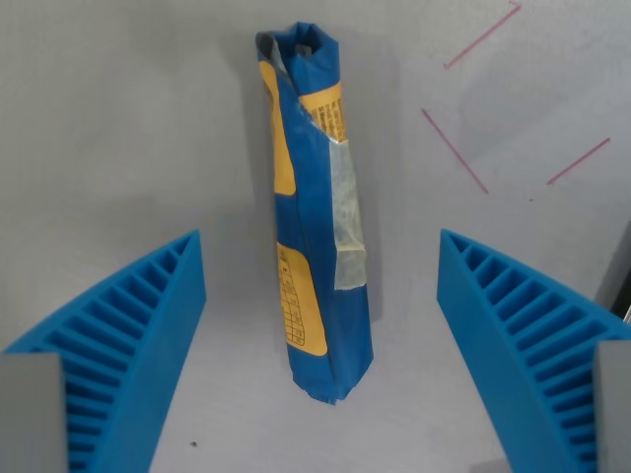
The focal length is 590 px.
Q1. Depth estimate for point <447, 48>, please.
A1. It's roughly 0.224 m from the lens.

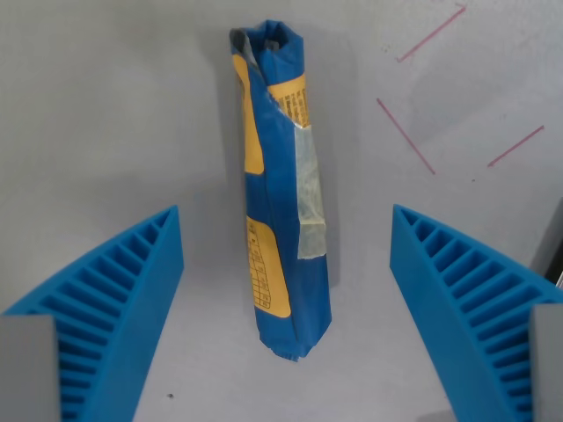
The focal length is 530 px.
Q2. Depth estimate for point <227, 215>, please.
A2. It's roughly 0.256 m from the lens.

